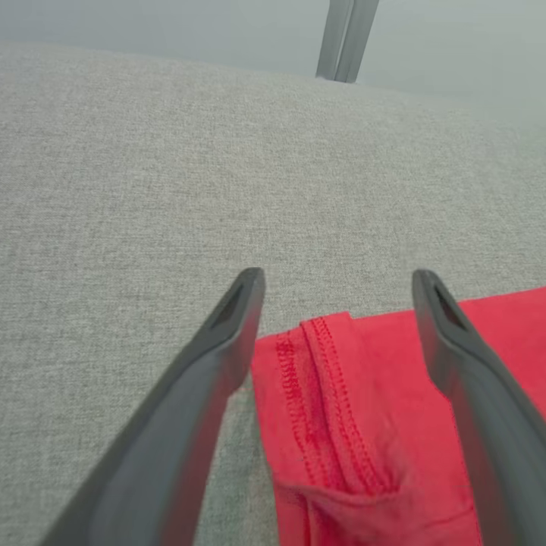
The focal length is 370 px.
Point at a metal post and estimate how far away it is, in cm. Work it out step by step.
Location: (346, 38)
Endpoints: (323, 34), (367, 42)
Apparent span = √((367 - 323)² + (42 - 34)²) = 45 px
Real span ≈ 7.5 cm
Depth = focal length · real span / apparent span = 370 · 7.5 / 45 = 61.7 cm
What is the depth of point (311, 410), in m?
0.143
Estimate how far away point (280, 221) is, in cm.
20.7
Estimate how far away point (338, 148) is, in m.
0.268
